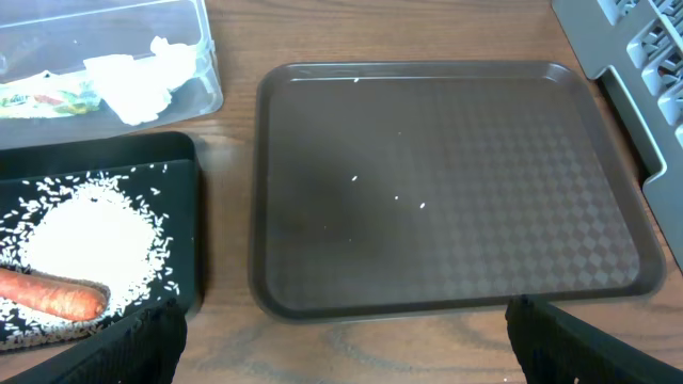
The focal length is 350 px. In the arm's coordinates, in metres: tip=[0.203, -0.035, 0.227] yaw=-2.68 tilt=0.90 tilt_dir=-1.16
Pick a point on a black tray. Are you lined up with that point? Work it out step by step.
Black tray: pixel (467, 138)
Spot straight below the gripper: (324, 344)
Gap right in the image ≈ 0.159 m
Gap up in the image ≈ 0.221 m
Image right, in the arm's axes = (cos(yaw), sin(yaw)) = (cos(-2.68), sin(-2.68)) = (-0.895, -0.445)
Image up, in the arm's axes = (-sin(yaw), cos(yaw)) = (0.445, -0.895)
Move = gap right · image right + gap up · image up = 0.159 · (-0.895, -0.445) + 0.221 · (0.445, -0.895) = (-0.044, -0.269) m
Target = tip + move = (0.203, -0.035) + (-0.044, -0.269) = (0.159, -0.304) m
Distance to move = √((-0.044)² + (-0.269)²) = 0.273 m
Lined up (within 0.02 m)? 0.273 ≥ 0.02, so no
